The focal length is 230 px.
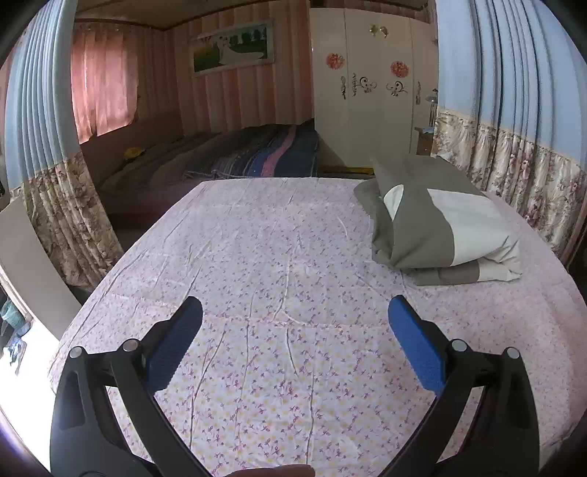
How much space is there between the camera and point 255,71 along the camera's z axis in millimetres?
2587

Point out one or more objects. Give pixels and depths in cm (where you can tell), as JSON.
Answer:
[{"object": "striped blanket", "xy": [263, 153], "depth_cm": 160.4}, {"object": "white wardrobe", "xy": [371, 92], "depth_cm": 214.0}, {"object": "folded grey-and-white garment", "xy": [432, 224], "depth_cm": 26.9}, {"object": "floral curtain", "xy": [520, 184]}]

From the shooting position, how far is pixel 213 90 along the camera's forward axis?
277.4 cm

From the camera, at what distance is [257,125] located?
3.086 metres

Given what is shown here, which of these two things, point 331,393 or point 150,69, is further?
point 150,69

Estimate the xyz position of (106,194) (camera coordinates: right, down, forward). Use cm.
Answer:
(-180.6, -38.8, 160.3)

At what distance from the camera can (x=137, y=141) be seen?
2.211 metres

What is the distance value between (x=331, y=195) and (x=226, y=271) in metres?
0.319

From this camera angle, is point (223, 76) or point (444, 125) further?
point (223, 76)

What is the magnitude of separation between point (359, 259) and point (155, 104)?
3.671 m

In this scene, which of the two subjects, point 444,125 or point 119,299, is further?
point 444,125

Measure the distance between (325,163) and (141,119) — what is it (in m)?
2.626

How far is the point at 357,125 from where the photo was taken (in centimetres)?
238.8

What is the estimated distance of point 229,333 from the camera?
0.245 meters

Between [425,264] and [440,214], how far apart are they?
93mm

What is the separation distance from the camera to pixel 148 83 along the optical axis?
7.268ft

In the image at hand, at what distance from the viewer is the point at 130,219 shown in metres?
1.725

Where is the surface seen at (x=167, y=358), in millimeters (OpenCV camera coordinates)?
(-49, 48, 68)
